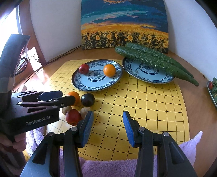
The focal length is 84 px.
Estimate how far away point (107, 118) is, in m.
0.15
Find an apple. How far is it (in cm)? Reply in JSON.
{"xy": [84, 68], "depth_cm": 23.3}
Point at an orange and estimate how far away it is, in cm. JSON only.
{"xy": [109, 70], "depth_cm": 20.9}
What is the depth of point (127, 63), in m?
0.26
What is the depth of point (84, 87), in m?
0.21
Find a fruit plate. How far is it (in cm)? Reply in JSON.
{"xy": [95, 87], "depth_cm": 20.7}
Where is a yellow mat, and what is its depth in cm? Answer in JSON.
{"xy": [149, 103], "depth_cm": 16.4}
